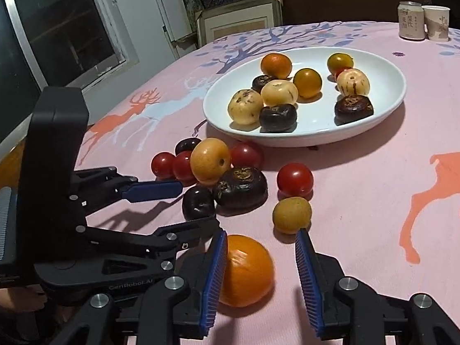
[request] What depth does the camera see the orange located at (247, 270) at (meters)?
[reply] 0.131 m
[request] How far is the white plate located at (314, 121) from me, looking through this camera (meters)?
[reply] 0.274 m
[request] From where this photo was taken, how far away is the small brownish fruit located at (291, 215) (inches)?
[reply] 6.8 in
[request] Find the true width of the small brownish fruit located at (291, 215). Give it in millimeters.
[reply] 28 mm
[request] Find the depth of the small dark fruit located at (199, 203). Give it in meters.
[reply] 0.197 m
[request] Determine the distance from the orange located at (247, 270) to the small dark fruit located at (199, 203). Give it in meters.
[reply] 0.084 m
